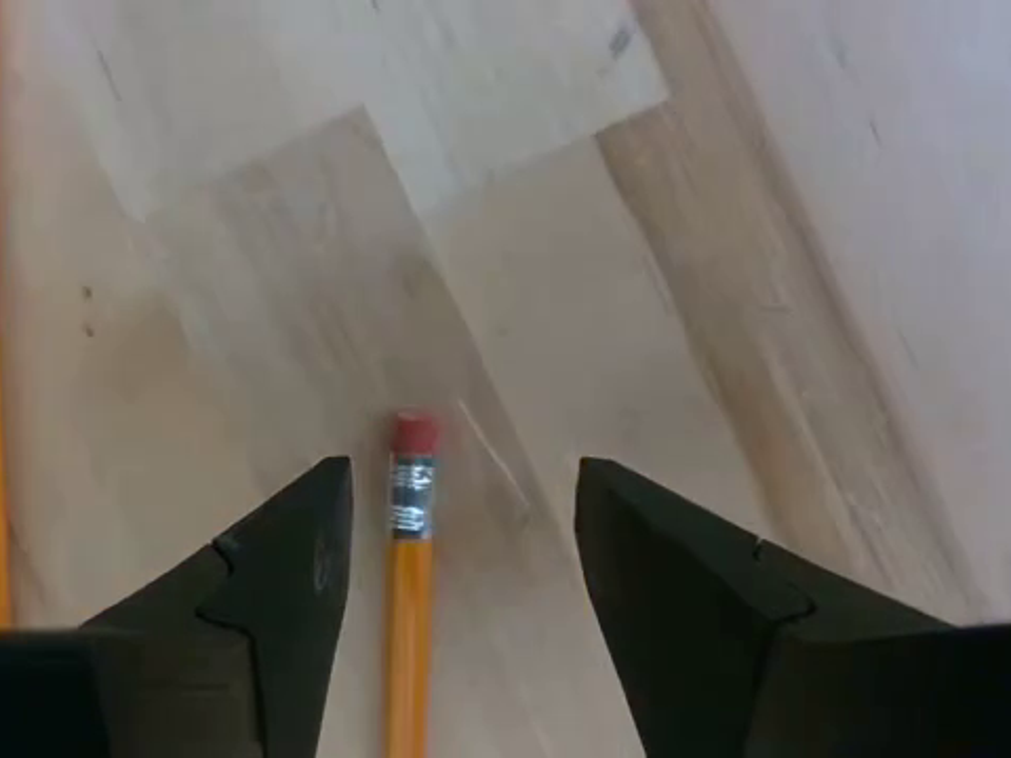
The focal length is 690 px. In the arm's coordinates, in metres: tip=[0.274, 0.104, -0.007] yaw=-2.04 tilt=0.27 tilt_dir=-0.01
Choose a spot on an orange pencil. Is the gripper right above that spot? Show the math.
Orange pencil: pixel (411, 590)
Where the gripper would land: (478, 480)
Error right in the picture ≈ -0.011 m
Error up in the picture ≈ -0.019 m
Picture right, in the arm's axes = (cos(yaw), sin(yaw)) = (cos(-2.04), sin(-2.04)) = (-0.452, -0.892)
Picture up, in the arm's axes = (-sin(yaw), cos(yaw)) = (0.892, -0.452)
Move = error right × picture right + error up × picture up = -0.011 × (-0.452, -0.892) + (-0.019) × (0.892, -0.452) = (-0.012, 0.018) m
New position = tip + move = (0.274, 0.104) + (-0.012, 0.018) = (0.262, 0.122) m
Distance to move = √((-0.012)² + 0.018²) = 0.022 m
Lined up (within 0.02 m)? 0.022 ≥ 0.02, so no
